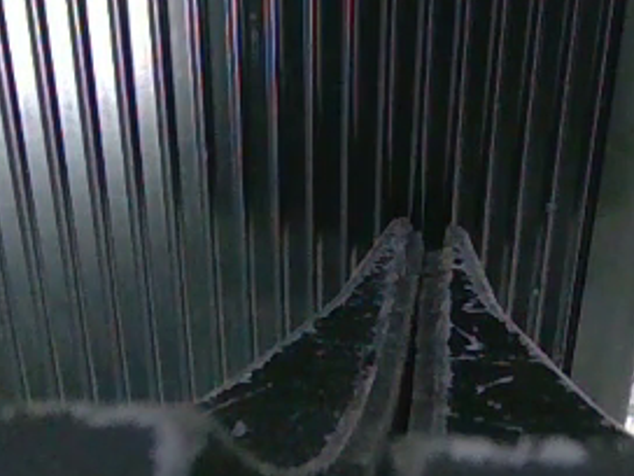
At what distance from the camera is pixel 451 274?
0.119m

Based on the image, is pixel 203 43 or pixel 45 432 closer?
pixel 45 432

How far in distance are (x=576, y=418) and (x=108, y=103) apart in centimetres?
9.7

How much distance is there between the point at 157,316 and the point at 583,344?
3.08 inches

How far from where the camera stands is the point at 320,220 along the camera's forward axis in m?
0.169

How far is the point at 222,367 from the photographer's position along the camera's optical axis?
180mm

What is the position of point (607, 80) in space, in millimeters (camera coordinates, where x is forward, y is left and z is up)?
(157, -47, 25)

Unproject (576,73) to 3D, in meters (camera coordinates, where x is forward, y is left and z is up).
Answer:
(0.157, -0.042, 0.026)

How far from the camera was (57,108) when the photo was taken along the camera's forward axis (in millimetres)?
156

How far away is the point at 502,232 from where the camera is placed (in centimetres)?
18.3

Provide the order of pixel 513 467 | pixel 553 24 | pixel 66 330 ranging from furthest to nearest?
pixel 66 330 → pixel 553 24 → pixel 513 467

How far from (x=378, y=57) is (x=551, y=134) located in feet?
0.116

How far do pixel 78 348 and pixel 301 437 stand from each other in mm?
109

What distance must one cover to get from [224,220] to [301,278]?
0.054 ft

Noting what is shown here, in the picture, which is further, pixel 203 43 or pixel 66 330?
pixel 66 330

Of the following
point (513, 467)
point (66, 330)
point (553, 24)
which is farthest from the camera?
point (66, 330)

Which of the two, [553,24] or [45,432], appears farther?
[553,24]

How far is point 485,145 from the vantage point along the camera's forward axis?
0.562ft

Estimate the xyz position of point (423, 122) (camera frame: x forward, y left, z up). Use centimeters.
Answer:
(15.8, -1.7, 1.8)

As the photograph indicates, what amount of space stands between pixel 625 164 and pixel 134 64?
0.263 ft

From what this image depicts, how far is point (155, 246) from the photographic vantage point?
16.9cm

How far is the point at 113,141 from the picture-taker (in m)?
0.159

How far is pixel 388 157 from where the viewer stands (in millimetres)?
170
